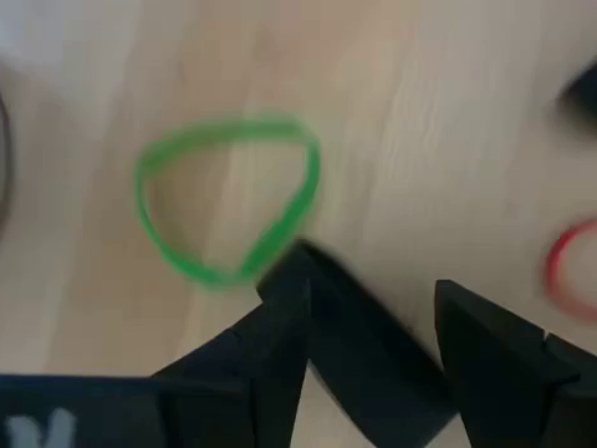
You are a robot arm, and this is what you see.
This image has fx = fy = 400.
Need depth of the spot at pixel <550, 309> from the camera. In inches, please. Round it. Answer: Estimated at 4 in.
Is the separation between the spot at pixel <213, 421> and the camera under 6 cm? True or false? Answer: True.
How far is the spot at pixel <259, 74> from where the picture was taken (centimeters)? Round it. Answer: 13 cm, roughly.
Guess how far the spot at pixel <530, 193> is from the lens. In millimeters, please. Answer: 103 mm from the camera.
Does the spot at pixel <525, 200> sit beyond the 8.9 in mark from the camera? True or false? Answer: False.
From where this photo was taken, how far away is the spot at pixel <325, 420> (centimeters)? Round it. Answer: Roughly 11 cm.
